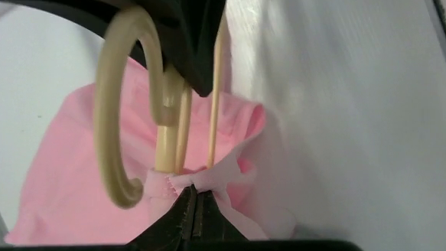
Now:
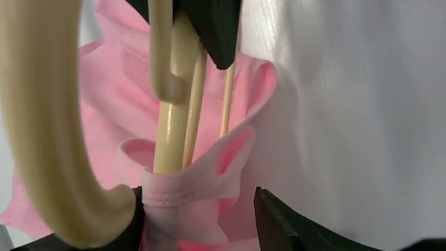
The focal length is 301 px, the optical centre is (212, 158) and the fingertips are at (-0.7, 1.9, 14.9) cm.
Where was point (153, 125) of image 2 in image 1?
[153, 150]
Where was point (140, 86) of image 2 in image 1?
[143, 119]
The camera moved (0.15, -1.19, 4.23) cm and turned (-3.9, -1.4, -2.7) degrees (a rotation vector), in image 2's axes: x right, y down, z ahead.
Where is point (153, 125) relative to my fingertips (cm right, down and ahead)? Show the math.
In image 1: (153, 150)
Lens distortion: small
Without the rotation = (153, 150) rotated by (3.9, 1.4, 2.7) degrees = (161, 127)
Shift in x = 161 − 153 = 8 px, too small to triangulate
Estimated depth ≈ 31.5 cm
Right of the camera = (x − centre x) × depth / focal length = (153 − 212) × 31.5 / 301 = -6.2 cm
Down from the camera = (y − centre y) × depth / focal length = (125 − 158) × 31.5 / 301 = -3.5 cm
Offset = (right, down, depth) − fingertips = (-6.2, -3.5, 31.5) − (-0.7, 1.9, 14.9) = (-5.5, -5.4, 16.6) cm
Between the fingers? no
